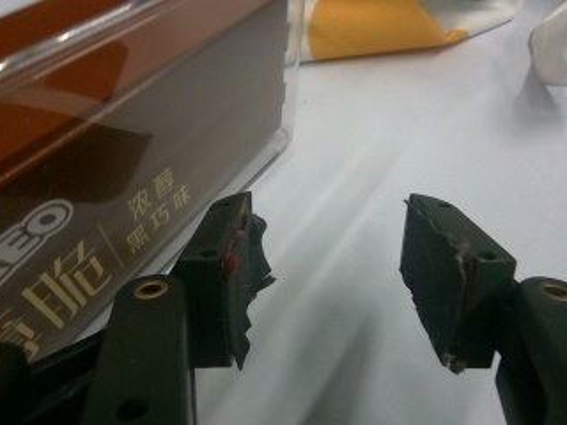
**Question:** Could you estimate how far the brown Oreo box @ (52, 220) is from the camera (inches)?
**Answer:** 3.2 in

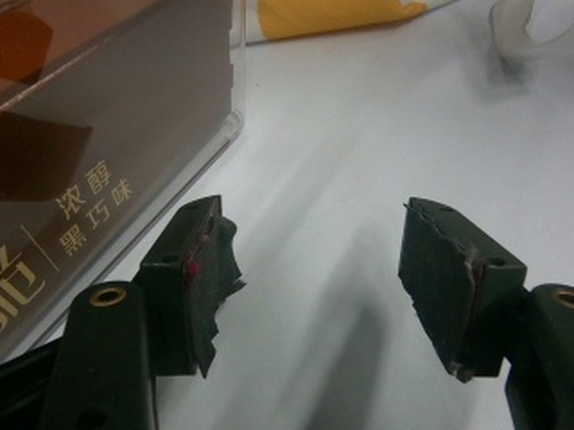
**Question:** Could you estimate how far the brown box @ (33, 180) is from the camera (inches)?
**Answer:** 3.1 in

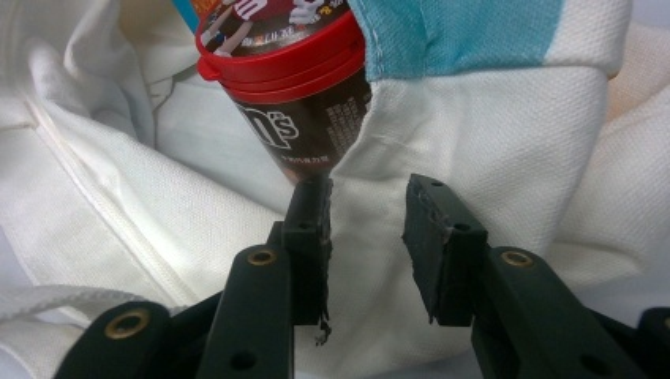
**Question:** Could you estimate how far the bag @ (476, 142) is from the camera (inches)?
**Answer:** 4.0 in

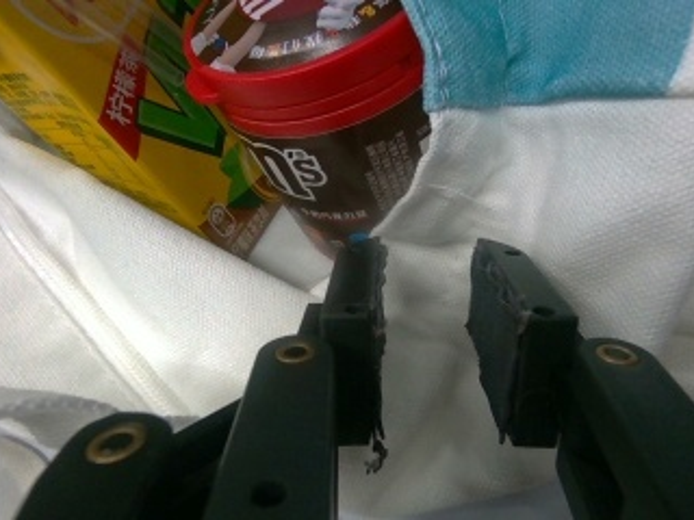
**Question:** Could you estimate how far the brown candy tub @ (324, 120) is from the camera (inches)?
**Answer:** 3.8 in

